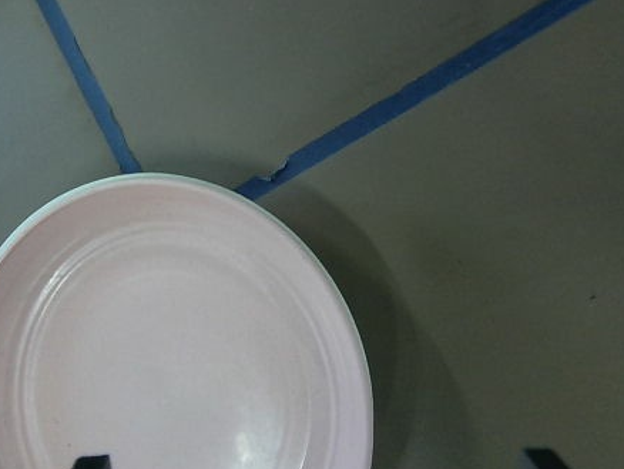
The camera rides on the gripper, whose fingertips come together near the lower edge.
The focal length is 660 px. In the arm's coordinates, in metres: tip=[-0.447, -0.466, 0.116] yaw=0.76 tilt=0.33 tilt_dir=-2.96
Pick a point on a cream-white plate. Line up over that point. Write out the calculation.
Cream-white plate: at (151, 325)
Spot straight below the gripper: (368, 389)
Error right in the image ≈ -0.105 m
Error up in the image ≈ 0.024 m
Image right, in the arm's axes = (cos(yaw), sin(yaw)) = (cos(0.76), sin(0.76)) = (0.725, 0.689)
Image up, in the arm's axes = (-sin(yaw), cos(yaw)) = (-0.689, 0.725)
Move = error right × image right + error up × image up = -0.105 × (0.725, 0.689) + 0.024 × (-0.689, 0.725) = (-0.093, -0.055) m
Target = tip + move = (-0.447, -0.466) + (-0.093, -0.055) = (-0.540, -0.521) m
Distance to move = √((-0.093)² + (-0.055)²) = 0.108 m
Lined up already (within 0.02 m)? 0.108 ≥ 0.02, so no
